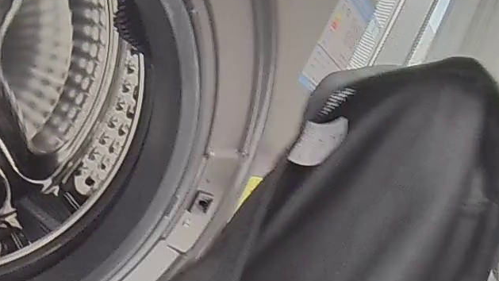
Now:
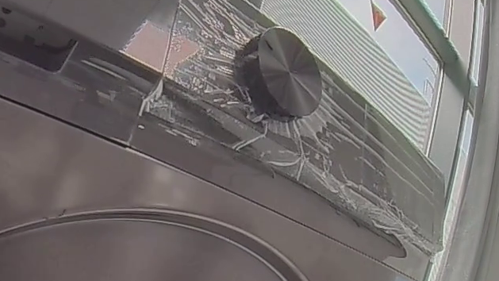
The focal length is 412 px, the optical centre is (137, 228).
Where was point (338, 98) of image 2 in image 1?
out of view
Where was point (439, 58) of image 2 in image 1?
out of view
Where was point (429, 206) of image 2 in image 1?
out of view
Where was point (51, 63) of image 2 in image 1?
out of view
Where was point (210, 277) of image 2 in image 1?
out of view
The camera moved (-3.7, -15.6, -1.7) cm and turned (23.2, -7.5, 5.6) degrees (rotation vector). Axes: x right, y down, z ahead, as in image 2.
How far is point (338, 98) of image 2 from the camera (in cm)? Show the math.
Match in image 1: out of view, so can't triangulate
Depth ≈ 28.0 cm
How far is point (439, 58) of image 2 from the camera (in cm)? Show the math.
Match in image 1: out of view, so can't triangulate
Depth ≈ 176.1 cm
